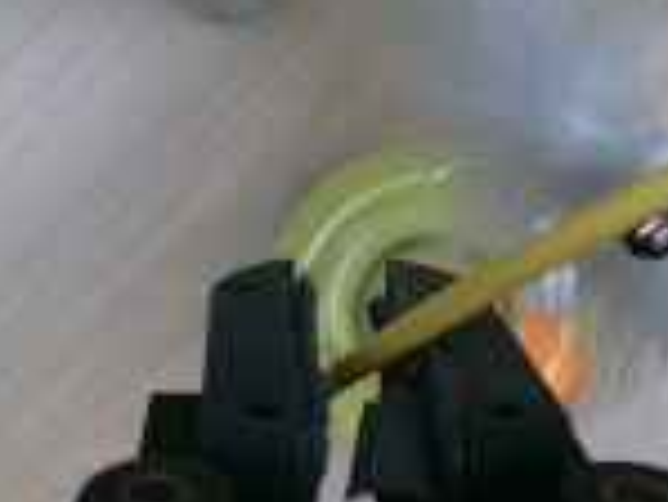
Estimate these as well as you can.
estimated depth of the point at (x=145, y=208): 12.1 inches
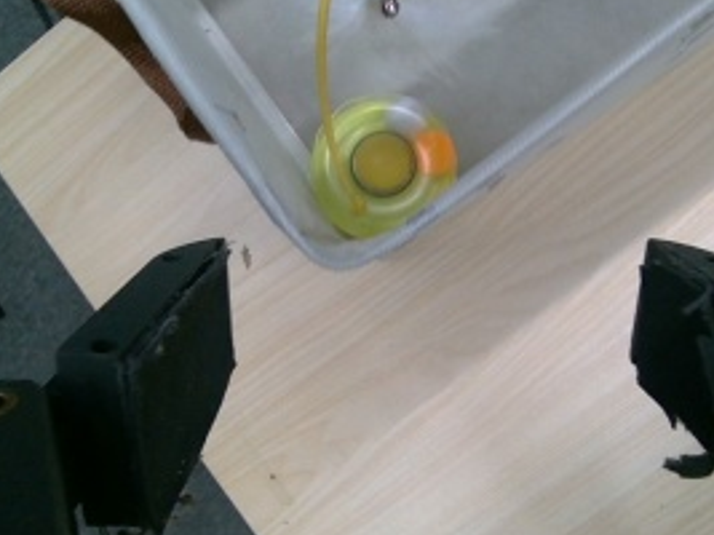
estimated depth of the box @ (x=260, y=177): 7.9 inches
